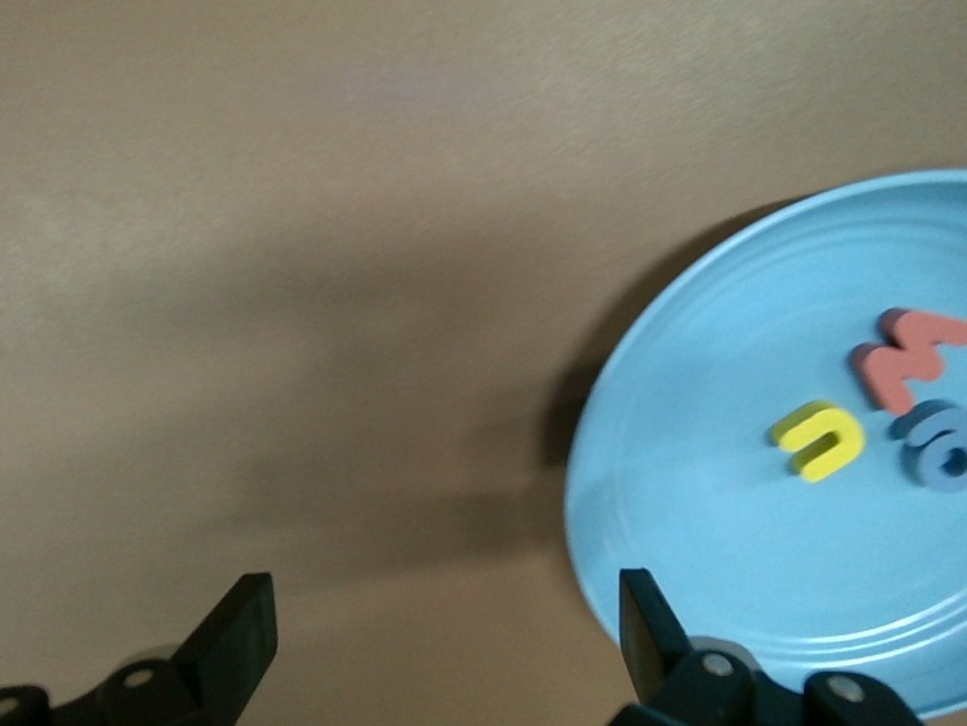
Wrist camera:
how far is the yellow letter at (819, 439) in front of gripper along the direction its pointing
Around 3.6 centimeters to go.
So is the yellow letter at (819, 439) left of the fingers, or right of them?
Going by the photo, right.
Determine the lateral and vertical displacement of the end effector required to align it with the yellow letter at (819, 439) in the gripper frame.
Go 12.4 centimeters right and 3.0 centimeters up.
